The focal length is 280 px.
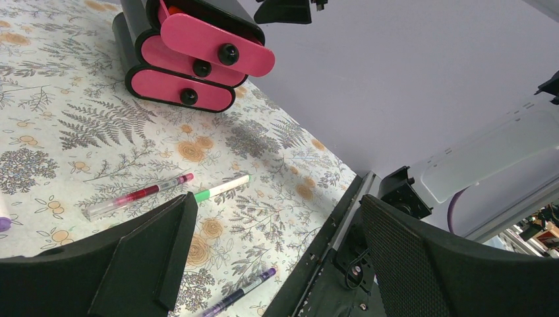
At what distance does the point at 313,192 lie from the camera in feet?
1.824

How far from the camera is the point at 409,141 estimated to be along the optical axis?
729mm

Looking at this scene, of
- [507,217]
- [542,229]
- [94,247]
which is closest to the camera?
[94,247]

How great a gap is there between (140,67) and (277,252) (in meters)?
0.345

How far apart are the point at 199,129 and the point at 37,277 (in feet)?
1.527

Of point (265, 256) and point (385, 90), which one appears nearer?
point (265, 256)

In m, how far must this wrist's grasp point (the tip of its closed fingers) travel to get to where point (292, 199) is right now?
0.357

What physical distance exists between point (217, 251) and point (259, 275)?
5.9cm

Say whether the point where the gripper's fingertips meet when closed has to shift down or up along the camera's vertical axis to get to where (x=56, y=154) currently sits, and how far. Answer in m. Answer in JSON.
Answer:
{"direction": "up", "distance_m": 0.027}

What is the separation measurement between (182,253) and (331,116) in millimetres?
711

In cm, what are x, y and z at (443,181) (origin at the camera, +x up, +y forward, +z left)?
(-2.8, 40.1, -23.2)

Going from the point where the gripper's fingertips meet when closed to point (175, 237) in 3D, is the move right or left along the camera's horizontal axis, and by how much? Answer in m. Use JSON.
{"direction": "left", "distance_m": 0.042}

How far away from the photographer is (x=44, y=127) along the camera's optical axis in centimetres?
33.6

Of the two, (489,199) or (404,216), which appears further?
(489,199)

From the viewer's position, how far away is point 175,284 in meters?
0.120

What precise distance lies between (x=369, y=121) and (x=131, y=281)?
2.429ft

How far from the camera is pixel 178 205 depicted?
0.123 m

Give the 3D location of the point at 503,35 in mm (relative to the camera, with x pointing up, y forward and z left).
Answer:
(260, 581, -461)

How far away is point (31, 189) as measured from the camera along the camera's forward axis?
27.9 cm

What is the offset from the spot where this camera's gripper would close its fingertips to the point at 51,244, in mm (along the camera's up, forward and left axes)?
(-57, 106, 207)

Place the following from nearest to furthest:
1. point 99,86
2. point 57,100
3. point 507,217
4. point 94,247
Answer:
point 94,247 → point 57,100 → point 99,86 → point 507,217

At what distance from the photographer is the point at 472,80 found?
0.629m

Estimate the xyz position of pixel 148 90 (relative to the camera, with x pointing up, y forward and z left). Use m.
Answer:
(0.116, 0.464, 0.218)

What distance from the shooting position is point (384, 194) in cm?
44.2

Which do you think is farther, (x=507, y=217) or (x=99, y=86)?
(x=507, y=217)

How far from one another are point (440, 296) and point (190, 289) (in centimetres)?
27.7

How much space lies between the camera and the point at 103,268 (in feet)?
0.234
